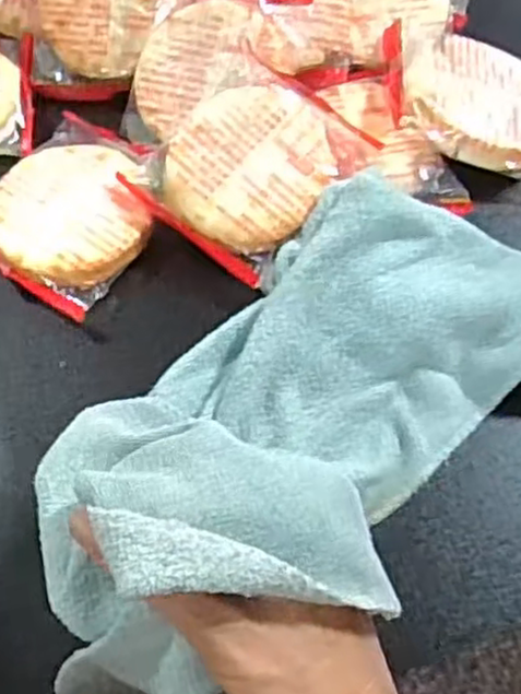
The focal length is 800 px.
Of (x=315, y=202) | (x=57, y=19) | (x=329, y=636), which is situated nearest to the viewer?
(x=329, y=636)

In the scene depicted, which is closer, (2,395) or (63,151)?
(2,395)

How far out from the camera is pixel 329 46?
1.366 ft

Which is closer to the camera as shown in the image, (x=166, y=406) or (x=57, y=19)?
(x=166, y=406)

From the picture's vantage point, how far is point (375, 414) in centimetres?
35.2

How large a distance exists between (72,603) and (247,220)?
18.6 cm

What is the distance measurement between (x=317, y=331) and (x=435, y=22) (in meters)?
0.204

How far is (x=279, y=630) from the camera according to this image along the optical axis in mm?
254

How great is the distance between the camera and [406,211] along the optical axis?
35.1cm

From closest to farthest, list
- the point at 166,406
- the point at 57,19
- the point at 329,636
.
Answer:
the point at 329,636 < the point at 166,406 < the point at 57,19

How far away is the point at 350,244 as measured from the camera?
351mm

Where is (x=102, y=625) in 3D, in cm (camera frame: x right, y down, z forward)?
(-5.4, 9.4, 27.2)

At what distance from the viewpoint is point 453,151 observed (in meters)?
0.398

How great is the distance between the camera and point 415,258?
355 millimetres

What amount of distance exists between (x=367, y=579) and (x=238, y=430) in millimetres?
93

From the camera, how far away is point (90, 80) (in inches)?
16.92

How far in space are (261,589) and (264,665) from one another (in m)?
0.025

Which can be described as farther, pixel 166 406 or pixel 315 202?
pixel 315 202

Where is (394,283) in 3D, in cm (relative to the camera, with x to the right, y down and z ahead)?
(5.8, -2.8, 34.9)

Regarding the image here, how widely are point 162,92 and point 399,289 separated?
0.537ft

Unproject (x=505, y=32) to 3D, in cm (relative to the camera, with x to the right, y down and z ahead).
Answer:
(33.4, -43.0, 108.9)

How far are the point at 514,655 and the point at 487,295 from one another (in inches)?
32.07

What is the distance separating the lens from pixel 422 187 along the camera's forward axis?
39.8 cm
